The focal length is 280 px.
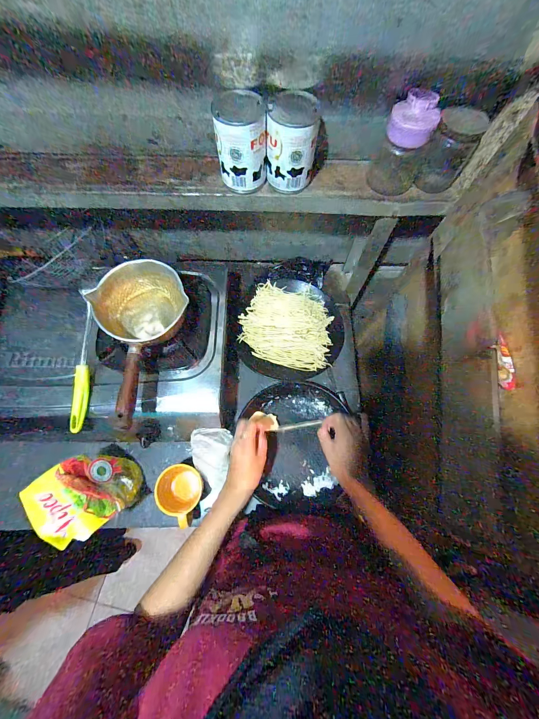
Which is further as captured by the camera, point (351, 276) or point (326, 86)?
point (351, 276)

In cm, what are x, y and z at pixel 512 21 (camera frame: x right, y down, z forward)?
(28.3, -39.4, 32.4)

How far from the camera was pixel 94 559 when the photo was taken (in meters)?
0.736

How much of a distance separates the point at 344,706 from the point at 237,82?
2.628ft

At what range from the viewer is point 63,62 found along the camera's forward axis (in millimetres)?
374

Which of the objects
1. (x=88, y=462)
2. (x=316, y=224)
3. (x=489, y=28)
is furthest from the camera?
(x=316, y=224)

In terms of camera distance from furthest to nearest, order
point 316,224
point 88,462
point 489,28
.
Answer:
point 316,224 → point 88,462 → point 489,28

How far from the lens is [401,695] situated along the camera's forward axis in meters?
0.335

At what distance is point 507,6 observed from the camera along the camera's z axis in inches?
12.58

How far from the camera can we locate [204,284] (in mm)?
588

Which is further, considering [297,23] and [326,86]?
[326,86]

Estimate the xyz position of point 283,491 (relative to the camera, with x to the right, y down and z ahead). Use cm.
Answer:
(2.7, 26.3, 55.3)

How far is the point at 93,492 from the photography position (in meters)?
0.458

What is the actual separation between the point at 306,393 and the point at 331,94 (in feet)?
1.658

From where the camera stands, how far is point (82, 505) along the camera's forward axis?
0.437 meters

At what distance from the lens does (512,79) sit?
13.67 inches

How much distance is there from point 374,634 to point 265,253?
726mm

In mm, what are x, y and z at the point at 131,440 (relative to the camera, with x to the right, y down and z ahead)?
(-296, 174, 594)

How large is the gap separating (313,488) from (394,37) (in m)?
0.706

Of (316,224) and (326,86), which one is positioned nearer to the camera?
(326,86)

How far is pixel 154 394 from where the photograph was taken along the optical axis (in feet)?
1.677

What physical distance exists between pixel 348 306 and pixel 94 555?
92.4 cm

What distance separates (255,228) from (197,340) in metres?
0.312
